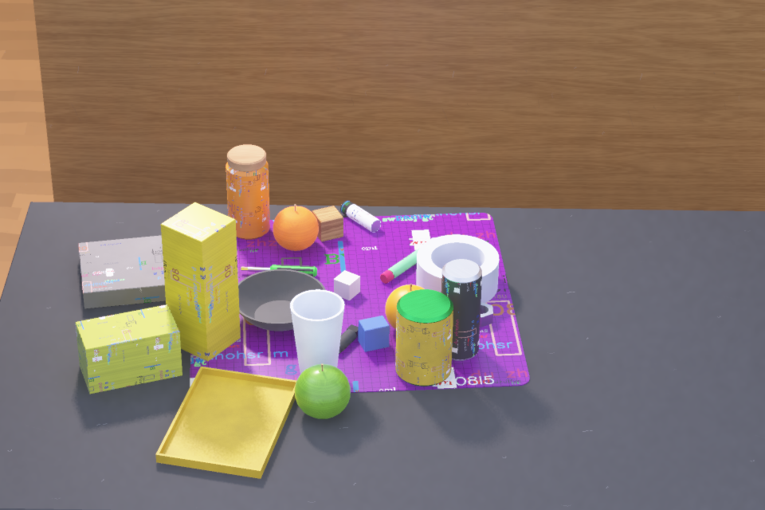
the block seen at (374,333) camera range (m): 2.56
camera depth of the cup seen at (317,327) (m): 2.46
sensor-to-plug seen at (348,337) distance (m): 2.58
the cup seen at (317,327) to the block seen at (374,333) dist (m): 0.13
closer to viewer pixel (449,94) vs pixel (340,351): pixel (340,351)
